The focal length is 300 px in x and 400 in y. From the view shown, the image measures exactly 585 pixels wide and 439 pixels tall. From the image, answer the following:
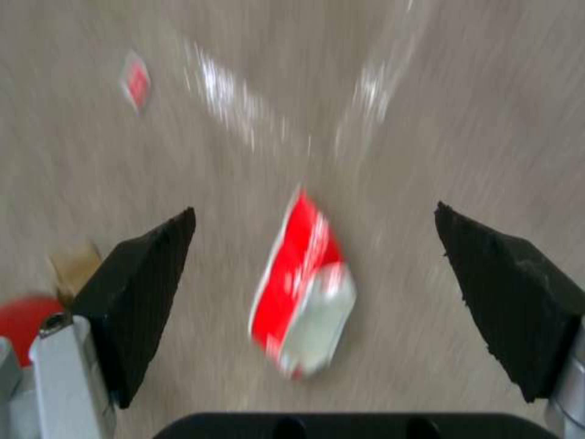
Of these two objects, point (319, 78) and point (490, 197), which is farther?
point (319, 78)

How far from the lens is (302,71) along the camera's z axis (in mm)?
386

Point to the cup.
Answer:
[302,286]

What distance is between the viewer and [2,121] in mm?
663

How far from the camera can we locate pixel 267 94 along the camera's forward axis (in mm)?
407

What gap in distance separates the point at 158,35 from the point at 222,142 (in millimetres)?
192

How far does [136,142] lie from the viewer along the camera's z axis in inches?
20.08

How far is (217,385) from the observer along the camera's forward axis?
44.7 centimetres

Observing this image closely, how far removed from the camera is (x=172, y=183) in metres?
0.478

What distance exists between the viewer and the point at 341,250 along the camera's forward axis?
0.369 meters

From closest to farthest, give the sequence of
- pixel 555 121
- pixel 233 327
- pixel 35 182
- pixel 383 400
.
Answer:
pixel 555 121 < pixel 383 400 < pixel 233 327 < pixel 35 182

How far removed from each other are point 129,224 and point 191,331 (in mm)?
186

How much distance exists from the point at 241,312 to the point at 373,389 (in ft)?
0.638

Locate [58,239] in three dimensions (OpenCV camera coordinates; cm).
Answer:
(-47.3, 2.8, 59.3)

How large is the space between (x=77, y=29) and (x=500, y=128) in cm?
71.4

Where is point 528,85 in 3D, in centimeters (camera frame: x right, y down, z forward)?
(23.2, -10.1, 29.1)

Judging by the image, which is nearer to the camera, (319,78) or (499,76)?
(499,76)

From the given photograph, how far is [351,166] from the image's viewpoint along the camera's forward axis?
1.189ft
